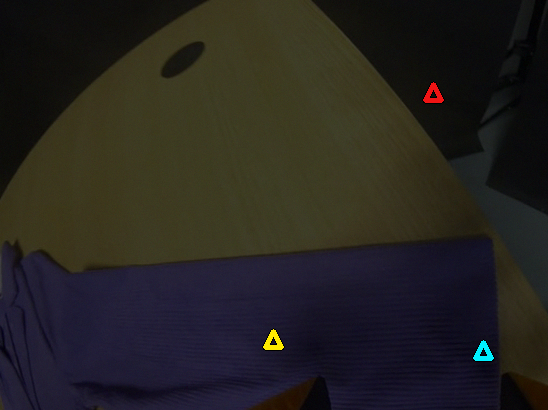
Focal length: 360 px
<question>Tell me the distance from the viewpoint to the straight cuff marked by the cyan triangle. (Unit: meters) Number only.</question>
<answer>0.126</answer>
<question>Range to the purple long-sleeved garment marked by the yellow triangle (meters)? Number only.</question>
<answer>0.175</answer>
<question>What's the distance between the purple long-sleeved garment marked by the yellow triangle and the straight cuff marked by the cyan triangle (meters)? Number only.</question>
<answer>0.109</answer>
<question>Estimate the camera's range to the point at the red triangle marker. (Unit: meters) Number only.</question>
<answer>0.650</answer>
